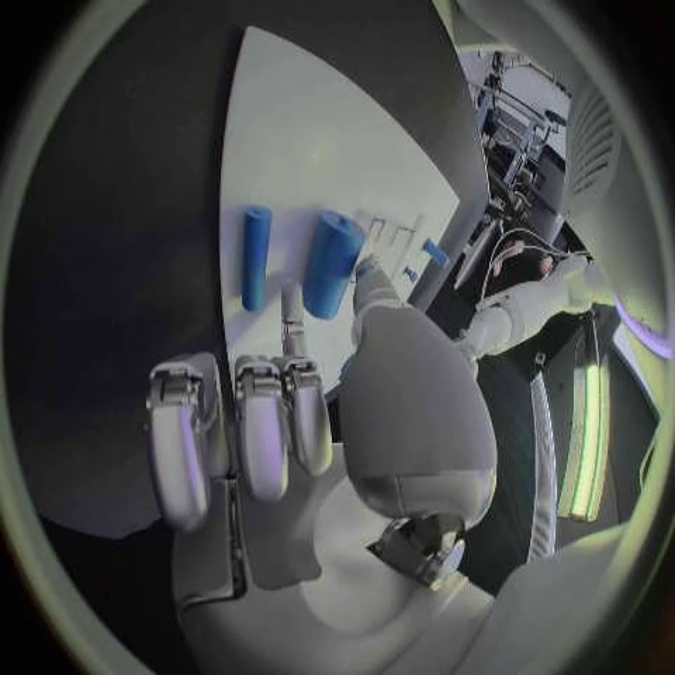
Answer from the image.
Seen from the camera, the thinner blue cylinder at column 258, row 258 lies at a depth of 9 centimeters.
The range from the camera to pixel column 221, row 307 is 11 centimeters.
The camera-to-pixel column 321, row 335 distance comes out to 23 centimeters.
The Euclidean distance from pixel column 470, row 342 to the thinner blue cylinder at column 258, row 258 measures 46 centimeters.
